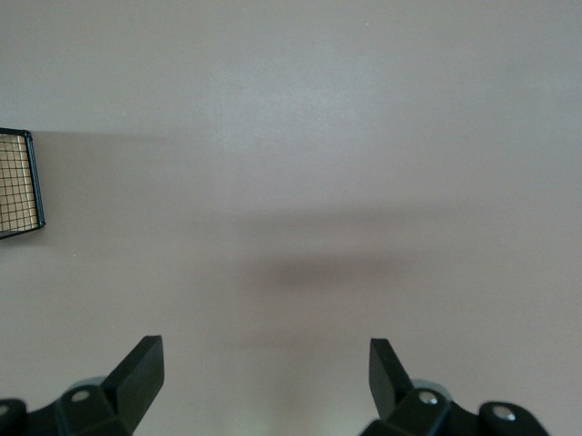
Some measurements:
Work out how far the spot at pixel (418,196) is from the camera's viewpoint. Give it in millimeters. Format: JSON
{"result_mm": 549}
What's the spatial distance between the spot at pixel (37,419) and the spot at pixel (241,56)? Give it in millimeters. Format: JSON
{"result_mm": 520}
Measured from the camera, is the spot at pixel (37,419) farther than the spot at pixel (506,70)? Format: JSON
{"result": false}
